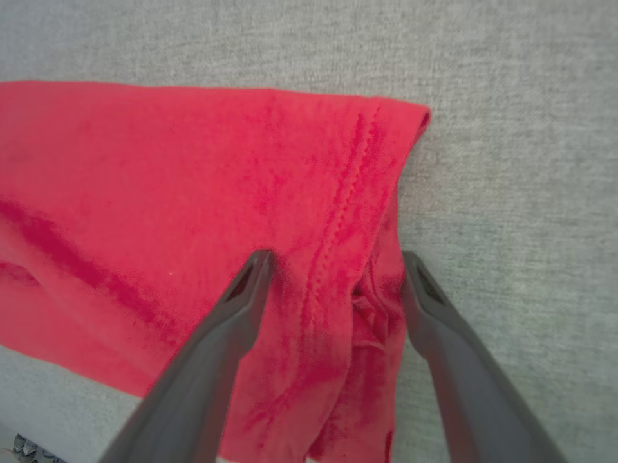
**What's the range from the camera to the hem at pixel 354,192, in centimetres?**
Around 9.8 centimetres.

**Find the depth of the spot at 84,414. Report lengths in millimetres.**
It's 174 millimetres away.

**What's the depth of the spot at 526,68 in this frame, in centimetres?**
Close to 8.6 centimetres.

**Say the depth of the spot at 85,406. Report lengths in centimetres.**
About 17.1 centimetres.

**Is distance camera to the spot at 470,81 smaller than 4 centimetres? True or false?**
False

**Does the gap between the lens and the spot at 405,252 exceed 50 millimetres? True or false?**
True

